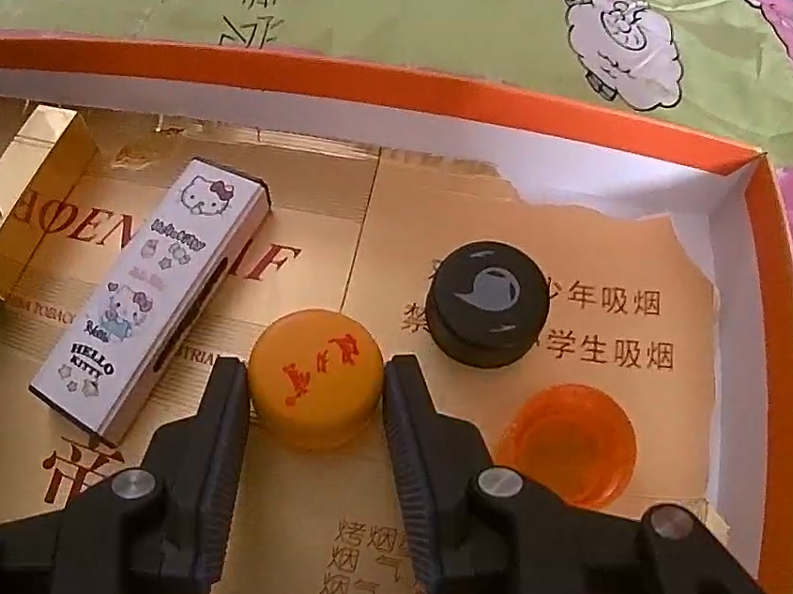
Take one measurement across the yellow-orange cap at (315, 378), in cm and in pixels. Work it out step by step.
Physical size ≈ 3.1 cm
Opposite edges: (315, 309), (315, 451)
Apparent size = 451 − 309 = 142 px
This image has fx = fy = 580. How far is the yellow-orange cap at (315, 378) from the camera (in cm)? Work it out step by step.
Depth = focal length × physical size / apparent size = 580 × 3.1 / 142 = 12.7 cm
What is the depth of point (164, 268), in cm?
13.8
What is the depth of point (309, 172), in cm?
16.6
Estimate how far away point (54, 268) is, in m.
0.154
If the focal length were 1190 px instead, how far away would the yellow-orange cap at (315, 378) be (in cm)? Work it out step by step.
Depth = focal length × physical size / apparent size = 1190 × 3.1 / 142 = 26.0 cm
